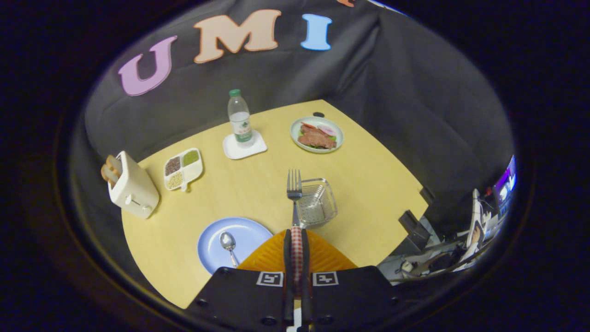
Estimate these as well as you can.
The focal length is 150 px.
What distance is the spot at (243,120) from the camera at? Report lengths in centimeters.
39.7 cm
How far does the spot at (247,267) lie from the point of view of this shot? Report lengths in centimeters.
7.0 cm
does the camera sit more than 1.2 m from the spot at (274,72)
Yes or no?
No
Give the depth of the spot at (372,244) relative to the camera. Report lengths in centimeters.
31.9 cm
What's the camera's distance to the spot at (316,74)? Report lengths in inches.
24.8 in
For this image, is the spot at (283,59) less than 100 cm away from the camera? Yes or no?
Yes
